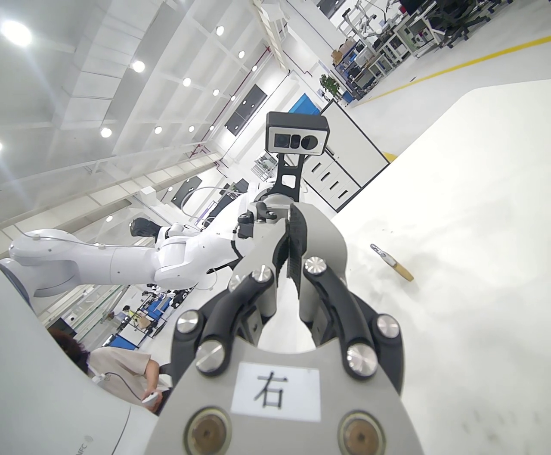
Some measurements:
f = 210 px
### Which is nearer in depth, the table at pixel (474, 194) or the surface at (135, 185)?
table at pixel (474, 194)

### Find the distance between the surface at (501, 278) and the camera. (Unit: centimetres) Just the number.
18.4

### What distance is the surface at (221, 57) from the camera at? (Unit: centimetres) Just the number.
478.8

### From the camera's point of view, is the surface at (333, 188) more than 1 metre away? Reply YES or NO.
YES.

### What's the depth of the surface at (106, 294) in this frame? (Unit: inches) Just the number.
173.7

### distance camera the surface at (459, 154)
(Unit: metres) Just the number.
0.345

